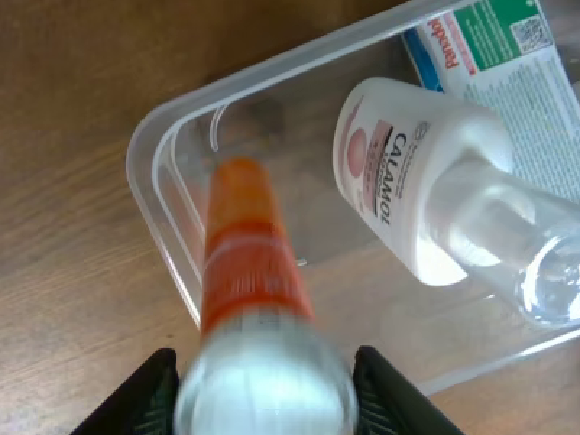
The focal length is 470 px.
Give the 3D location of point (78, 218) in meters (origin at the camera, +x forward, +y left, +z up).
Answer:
(0.236, 0.108, -0.001)

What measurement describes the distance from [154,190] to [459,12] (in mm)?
149

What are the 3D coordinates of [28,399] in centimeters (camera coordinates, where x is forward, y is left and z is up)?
(27.0, 15.4, -10.7)

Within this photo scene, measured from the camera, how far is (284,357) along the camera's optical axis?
7.9 centimetres

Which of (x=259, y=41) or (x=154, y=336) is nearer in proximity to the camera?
(x=259, y=41)

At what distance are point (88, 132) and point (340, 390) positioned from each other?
0.189 metres

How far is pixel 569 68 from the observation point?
247 millimetres

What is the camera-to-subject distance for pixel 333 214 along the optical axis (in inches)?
10.10

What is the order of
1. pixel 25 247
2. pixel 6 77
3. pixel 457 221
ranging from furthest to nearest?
1. pixel 25 247
2. pixel 6 77
3. pixel 457 221

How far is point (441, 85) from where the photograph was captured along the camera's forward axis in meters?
0.202

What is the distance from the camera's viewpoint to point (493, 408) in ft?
1.076

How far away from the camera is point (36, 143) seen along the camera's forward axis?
220mm

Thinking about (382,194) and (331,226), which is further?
(331,226)

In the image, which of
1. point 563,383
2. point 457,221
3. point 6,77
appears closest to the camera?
point 457,221

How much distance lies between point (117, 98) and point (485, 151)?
0.537 ft

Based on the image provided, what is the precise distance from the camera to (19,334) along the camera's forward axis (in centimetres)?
25.4

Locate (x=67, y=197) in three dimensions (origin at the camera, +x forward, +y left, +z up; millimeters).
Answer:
(231, 112, 10)

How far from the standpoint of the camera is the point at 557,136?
0.197 meters

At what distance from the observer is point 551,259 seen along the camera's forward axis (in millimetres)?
110

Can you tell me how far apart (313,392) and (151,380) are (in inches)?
1.07

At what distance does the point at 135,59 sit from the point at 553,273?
189 mm

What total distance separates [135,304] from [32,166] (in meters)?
0.090

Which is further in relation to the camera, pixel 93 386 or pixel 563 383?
pixel 563 383
